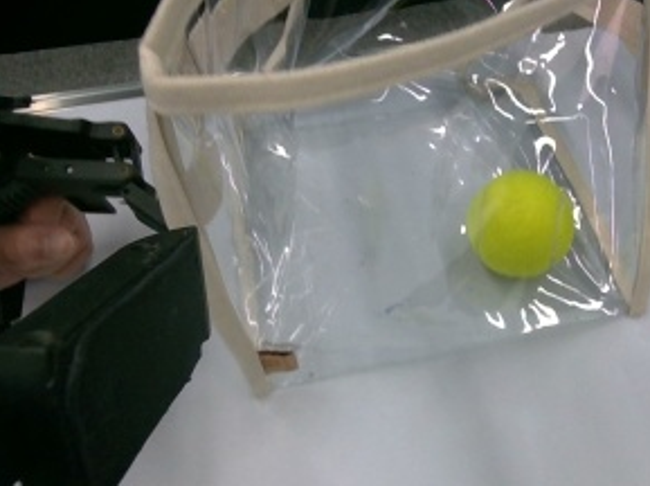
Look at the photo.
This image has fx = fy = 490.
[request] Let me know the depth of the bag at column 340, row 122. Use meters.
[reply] 0.392
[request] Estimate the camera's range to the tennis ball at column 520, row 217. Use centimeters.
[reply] 29.1
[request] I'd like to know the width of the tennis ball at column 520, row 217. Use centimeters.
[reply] 6.7
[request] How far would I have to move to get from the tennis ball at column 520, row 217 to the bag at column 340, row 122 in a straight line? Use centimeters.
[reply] 17.4
